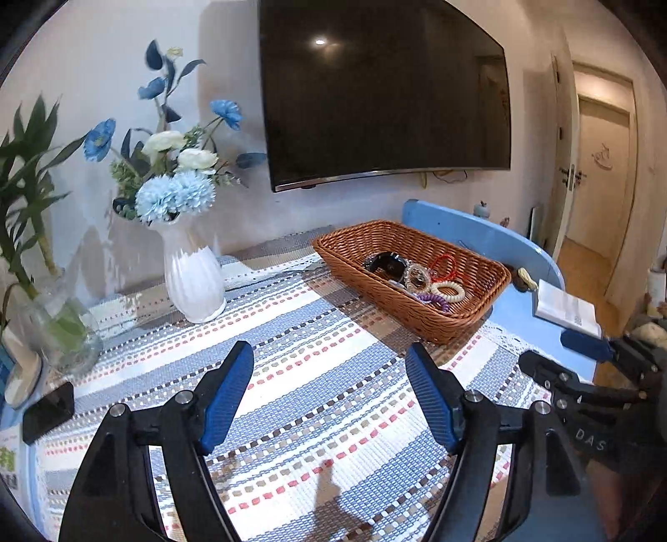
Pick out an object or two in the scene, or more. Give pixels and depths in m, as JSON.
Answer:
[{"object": "basket", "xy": [479, 287], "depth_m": 0.362}]

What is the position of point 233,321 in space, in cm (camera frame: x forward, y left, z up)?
(36.4, 14.8, -6.6)

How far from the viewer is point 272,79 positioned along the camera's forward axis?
0.288m

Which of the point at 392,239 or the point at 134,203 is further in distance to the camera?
the point at 392,239

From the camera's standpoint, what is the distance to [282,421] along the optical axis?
22.6 cm

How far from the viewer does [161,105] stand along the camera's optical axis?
0.268 meters

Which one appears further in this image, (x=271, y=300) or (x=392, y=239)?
(x=392, y=239)

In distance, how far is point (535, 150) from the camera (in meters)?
1.204

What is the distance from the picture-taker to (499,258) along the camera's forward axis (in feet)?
1.451

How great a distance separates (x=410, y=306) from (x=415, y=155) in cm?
38.0

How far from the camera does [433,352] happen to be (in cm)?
29.0

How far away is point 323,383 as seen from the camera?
0.876ft

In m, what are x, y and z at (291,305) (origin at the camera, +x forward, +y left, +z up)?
(0.392, 0.063, -0.043)

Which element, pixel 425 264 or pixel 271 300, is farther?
pixel 425 264

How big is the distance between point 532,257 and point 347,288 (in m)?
0.361

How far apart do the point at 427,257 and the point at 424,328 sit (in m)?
0.186

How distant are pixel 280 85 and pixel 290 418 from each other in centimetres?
43.6

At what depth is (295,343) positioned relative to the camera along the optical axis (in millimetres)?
322
